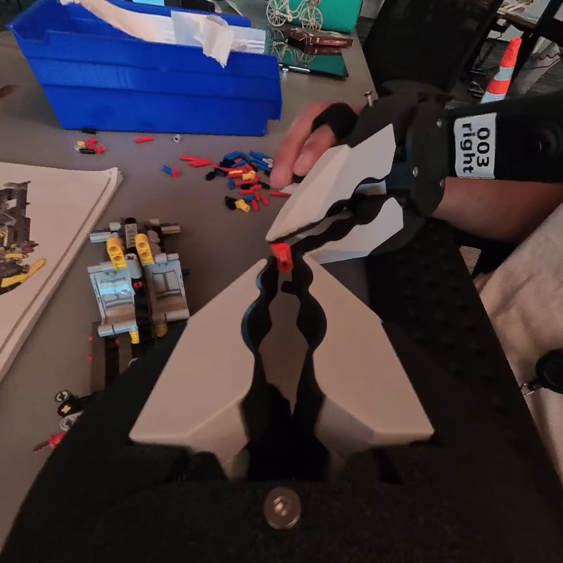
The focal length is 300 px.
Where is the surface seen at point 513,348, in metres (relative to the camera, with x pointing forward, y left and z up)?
(0.253, -0.200, -0.058)

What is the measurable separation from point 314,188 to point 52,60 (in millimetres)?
380

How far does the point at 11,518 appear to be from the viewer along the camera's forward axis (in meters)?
0.146

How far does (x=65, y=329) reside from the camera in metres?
0.217

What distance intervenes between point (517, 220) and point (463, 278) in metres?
0.120

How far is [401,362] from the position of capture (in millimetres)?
81

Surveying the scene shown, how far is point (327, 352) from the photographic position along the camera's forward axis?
0.084m

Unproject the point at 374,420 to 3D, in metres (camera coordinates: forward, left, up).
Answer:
(0.065, -0.021, -0.031)

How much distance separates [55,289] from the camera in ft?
0.780

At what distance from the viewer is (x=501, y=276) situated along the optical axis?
0.989 feet

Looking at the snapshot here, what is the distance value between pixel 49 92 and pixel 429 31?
3.749ft

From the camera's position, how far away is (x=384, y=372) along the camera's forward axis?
78 millimetres

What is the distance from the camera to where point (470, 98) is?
11.364ft

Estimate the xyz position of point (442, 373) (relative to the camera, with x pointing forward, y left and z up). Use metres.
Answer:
(0.077, -0.042, -0.024)

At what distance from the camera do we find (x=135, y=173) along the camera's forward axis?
0.360 m

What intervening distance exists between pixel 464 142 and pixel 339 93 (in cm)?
54.9

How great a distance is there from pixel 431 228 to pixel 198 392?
1.070 feet

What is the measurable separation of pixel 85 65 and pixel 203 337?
41.8 cm
